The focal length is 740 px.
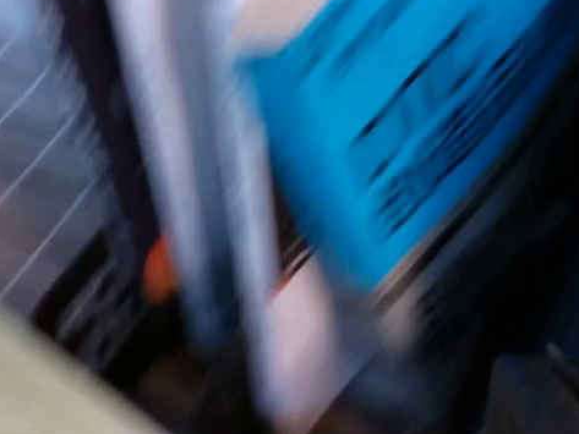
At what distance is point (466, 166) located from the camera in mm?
276

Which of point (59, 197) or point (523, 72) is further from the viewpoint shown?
point (59, 197)

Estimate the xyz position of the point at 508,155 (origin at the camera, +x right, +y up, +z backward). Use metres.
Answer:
(0.085, 0.024, -0.295)

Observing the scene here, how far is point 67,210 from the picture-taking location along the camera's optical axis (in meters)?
0.446

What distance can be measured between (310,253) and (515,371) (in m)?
0.173

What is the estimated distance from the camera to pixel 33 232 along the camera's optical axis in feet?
1.436

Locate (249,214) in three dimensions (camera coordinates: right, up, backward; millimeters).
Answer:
(-14, 1, -253)

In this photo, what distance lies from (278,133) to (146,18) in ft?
0.179

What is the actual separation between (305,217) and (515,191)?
105 millimetres

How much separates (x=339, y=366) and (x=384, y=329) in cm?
6.8

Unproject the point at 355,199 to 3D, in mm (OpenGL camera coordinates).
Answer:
(21, 5, -239)

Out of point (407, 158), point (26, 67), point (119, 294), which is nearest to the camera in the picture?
point (407, 158)

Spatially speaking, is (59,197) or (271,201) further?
(59,197)

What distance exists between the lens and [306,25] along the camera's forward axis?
0.194 m

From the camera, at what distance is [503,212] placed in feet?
1.033

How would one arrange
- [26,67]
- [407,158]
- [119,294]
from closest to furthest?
1. [407,158]
2. [119,294]
3. [26,67]

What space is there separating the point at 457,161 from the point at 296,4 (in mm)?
101

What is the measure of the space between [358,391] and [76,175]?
0.735ft

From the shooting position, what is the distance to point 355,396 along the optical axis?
1.194 feet

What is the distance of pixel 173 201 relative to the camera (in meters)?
0.288

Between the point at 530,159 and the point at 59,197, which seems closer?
the point at 530,159

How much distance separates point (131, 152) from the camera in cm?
28.0

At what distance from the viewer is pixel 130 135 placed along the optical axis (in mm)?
274
